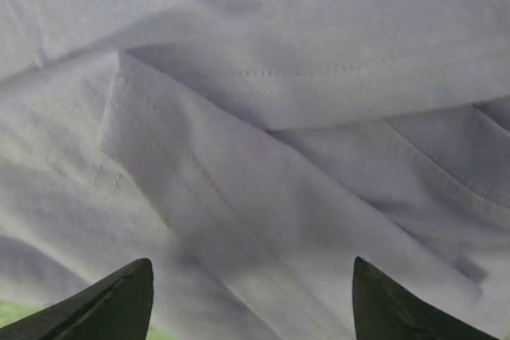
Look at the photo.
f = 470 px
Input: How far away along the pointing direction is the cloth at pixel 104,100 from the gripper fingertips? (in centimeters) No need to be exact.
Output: 4
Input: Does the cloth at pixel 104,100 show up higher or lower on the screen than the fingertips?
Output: higher
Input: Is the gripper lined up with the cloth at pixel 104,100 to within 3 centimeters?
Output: nope
